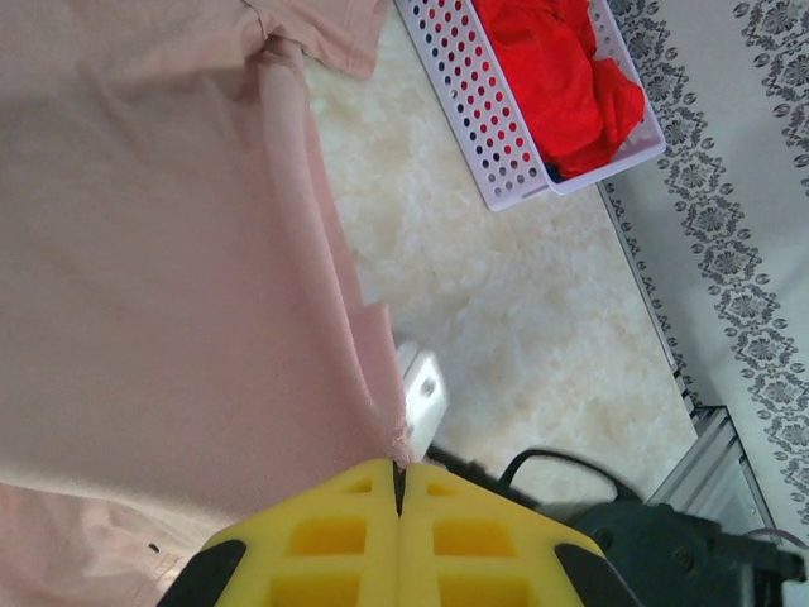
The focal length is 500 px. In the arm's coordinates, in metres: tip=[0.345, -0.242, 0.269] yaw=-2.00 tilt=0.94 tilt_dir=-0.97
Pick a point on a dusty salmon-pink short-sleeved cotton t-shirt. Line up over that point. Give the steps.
Dusty salmon-pink short-sleeved cotton t-shirt: pixel (197, 363)
Spot straight below the gripper: (154, 472)
Error right in the picture ~ 0.011 m
Error up in the picture ~ 0.062 m
Picture right, in the arm's axes = (cos(yaw), sin(yaw)) = (cos(-2.00), sin(-2.00)) = (-0.416, -0.909)
Picture up, in the arm's axes = (-sin(yaw), cos(yaw)) = (0.909, -0.416)
Move = error right * picture right + error up * picture up = 0.011 * (-0.416, -0.909) + 0.062 * (0.909, -0.416) = (0.052, -0.036) m
New position = tip + move = (0.345, -0.242) + (0.052, -0.036) = (0.397, -0.278) m
Length of the move = sqrt(0.052**2 + (-0.036)**2) = 0.063 m
Lined up to begin with (within 0.02 m)? 0.063 >= 0.02, so no
